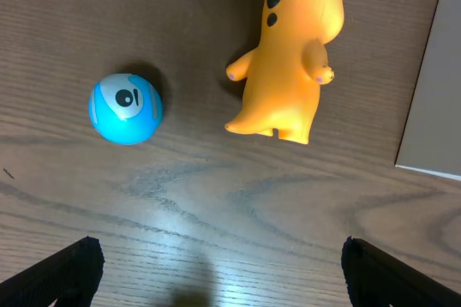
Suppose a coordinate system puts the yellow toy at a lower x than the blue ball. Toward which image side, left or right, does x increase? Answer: Left.
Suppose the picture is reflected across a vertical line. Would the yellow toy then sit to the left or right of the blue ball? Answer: Left.
